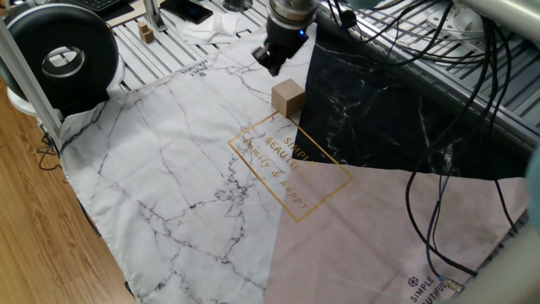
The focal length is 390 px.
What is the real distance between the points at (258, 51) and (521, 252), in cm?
54.4
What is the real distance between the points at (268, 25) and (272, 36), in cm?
2.0
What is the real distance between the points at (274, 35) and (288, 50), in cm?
6.8
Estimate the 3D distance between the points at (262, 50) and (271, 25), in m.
0.053
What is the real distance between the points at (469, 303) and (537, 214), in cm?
17.8
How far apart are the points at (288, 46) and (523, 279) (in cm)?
56.1
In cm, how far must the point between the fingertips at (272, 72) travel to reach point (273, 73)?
1.4
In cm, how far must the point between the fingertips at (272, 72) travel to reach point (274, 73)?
1.7
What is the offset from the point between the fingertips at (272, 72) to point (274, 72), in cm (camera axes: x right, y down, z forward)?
0.3, 0.4, -1.9
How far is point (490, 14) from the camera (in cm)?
41.4
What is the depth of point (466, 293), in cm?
40.7
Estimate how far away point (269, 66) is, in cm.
77.1
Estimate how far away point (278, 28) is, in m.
0.677
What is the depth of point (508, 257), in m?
0.330
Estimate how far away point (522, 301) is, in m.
0.320
